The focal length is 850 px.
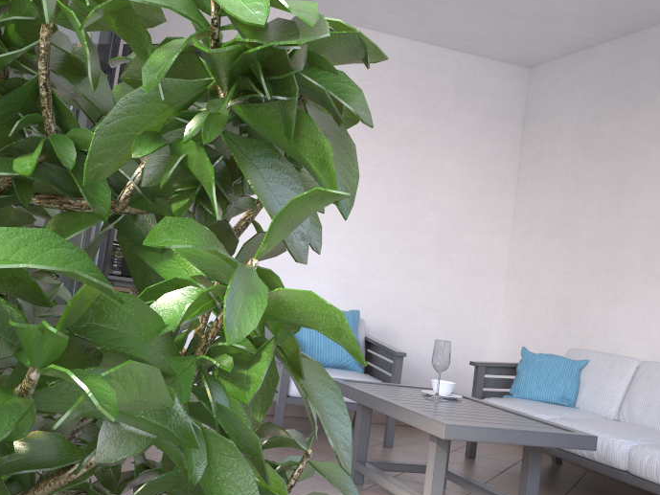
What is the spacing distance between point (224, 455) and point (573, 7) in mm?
5578

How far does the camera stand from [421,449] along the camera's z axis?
5.49 metres

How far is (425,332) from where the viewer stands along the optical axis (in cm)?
649

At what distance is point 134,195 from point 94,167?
0.04 meters

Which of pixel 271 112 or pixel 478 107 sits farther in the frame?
pixel 478 107

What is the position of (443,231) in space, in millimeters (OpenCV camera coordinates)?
(865, -127, 6544)

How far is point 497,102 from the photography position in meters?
6.72

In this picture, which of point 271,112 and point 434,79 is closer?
point 271,112

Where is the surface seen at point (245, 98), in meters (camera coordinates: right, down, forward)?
(-0.03, -0.06, 0.31)

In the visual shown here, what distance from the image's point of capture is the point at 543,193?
6.44 m

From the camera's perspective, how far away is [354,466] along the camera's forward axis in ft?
13.8

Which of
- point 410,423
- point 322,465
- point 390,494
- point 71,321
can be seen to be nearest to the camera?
point 71,321

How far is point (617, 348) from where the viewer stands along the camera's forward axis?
216 inches

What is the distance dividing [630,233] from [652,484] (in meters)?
1.98

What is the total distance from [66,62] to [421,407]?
3520mm

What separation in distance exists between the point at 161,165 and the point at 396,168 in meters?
6.13

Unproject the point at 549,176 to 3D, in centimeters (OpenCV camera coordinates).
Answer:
(164, -53, 640)

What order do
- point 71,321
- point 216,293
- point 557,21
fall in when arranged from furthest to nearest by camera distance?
point 557,21 → point 216,293 → point 71,321

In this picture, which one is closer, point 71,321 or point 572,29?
point 71,321

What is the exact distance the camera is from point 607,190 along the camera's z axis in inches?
227

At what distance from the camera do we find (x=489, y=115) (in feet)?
22.0

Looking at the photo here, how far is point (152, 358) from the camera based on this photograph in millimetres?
277

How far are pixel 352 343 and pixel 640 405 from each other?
16.1ft
